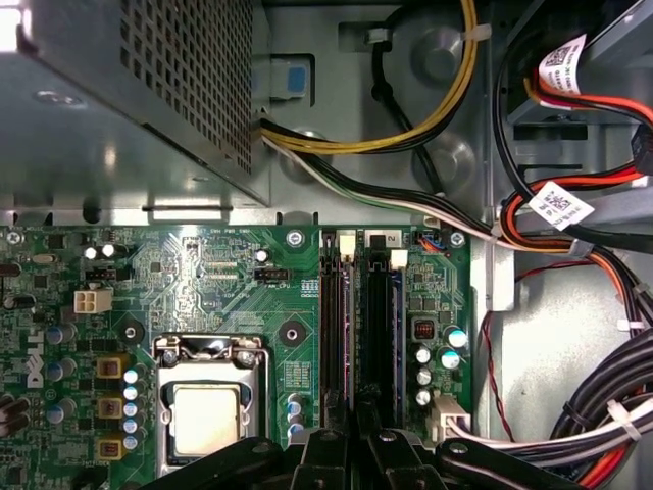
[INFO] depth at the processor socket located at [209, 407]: 7.0 inches.
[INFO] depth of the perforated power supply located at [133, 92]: 2.6 inches.
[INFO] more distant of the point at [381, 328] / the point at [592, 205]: The point at [381, 328].
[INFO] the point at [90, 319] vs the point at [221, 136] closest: The point at [221, 136].
